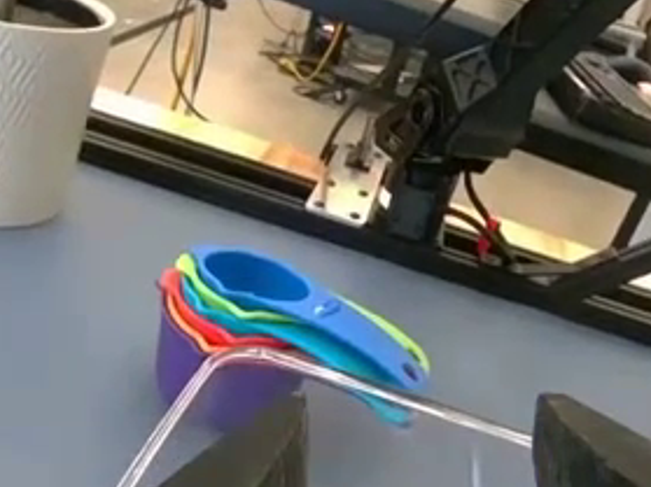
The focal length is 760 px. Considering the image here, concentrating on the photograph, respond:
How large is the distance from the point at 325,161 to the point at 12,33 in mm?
367

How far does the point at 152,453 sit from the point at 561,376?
1.231 ft

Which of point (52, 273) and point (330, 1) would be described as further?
point (330, 1)

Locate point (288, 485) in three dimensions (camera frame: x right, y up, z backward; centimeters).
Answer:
(-0.4, -2.8, -8.5)

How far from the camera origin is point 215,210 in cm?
61.2

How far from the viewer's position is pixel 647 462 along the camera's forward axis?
78 mm

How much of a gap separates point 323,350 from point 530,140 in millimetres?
701

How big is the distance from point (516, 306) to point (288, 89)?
3338 millimetres

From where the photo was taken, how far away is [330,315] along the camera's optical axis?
37.1 cm

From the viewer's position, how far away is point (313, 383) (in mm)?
286

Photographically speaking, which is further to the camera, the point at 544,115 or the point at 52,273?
the point at 544,115

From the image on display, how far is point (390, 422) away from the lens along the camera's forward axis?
288 millimetres

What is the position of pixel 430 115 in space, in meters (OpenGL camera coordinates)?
(0.080, 0.096, -0.576)

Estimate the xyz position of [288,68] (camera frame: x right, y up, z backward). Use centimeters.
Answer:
(-19.1, 91.2, -405.7)

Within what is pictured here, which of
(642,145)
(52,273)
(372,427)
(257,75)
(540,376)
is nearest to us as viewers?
(372,427)

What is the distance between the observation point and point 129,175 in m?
0.627

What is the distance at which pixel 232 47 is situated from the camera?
166.13 inches

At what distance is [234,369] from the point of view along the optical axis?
0.906 ft

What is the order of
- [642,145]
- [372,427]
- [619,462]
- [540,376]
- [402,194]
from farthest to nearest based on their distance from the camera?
[642,145] > [402,194] > [540,376] > [372,427] > [619,462]

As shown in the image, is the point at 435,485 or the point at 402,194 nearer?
the point at 435,485

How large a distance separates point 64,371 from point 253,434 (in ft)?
1.102

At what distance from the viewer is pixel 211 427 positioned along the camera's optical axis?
0.269 metres

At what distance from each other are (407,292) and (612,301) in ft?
0.598
